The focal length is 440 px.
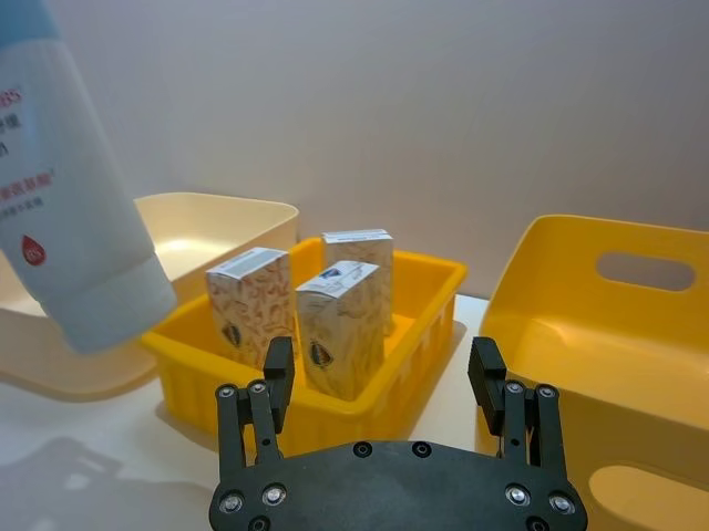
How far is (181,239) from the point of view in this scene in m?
0.659

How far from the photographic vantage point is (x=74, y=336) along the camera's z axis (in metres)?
0.175

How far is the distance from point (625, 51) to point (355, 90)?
26.6 centimetres

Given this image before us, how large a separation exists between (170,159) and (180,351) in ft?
1.545

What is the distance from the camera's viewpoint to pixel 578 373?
387 mm

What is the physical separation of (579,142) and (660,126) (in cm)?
6.5

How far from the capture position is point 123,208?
6.88 inches

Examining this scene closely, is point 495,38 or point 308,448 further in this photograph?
point 495,38

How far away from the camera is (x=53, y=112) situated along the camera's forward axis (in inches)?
6.10

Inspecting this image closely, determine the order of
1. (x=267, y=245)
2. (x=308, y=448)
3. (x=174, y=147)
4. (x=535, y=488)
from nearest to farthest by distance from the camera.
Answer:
(x=535, y=488) → (x=308, y=448) → (x=267, y=245) → (x=174, y=147)

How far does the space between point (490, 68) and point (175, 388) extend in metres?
0.404

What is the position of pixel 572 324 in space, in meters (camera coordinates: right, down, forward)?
(0.221, 0.061, 0.443)

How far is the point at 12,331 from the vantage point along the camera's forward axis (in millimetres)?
320

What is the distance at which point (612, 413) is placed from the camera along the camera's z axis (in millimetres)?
169

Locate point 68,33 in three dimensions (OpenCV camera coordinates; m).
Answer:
(-0.442, -0.356, 0.661)

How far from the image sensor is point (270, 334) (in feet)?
1.140

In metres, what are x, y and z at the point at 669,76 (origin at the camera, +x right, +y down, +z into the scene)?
(0.271, -0.164, 0.373)

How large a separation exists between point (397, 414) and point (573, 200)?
0.946ft

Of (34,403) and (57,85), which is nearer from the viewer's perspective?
(57,85)

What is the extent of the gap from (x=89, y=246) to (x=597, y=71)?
43.1 cm

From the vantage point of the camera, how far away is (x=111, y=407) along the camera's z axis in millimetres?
331

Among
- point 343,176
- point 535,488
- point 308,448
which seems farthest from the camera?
point 343,176
